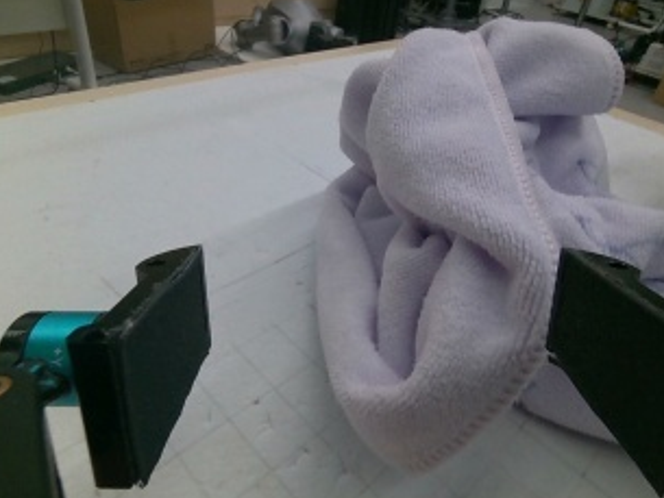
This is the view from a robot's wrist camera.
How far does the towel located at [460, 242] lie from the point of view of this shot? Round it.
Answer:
0.13 m.
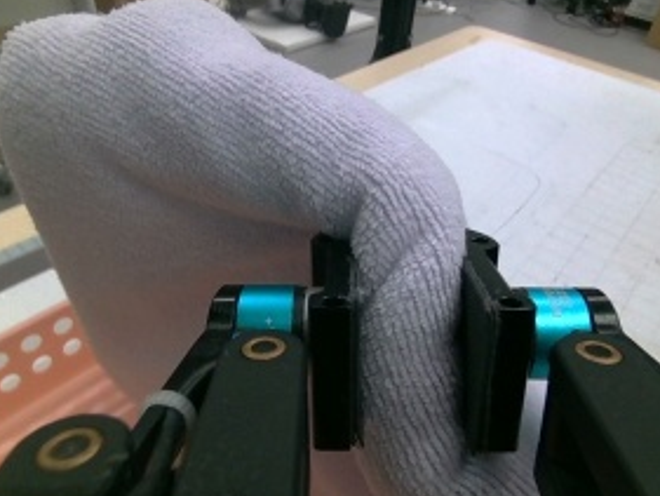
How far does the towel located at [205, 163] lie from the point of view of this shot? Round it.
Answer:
0.10 m.
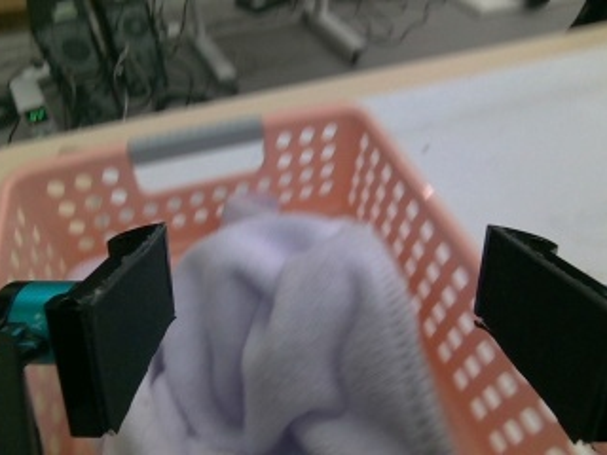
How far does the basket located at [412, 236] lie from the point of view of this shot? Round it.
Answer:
0.24 m.
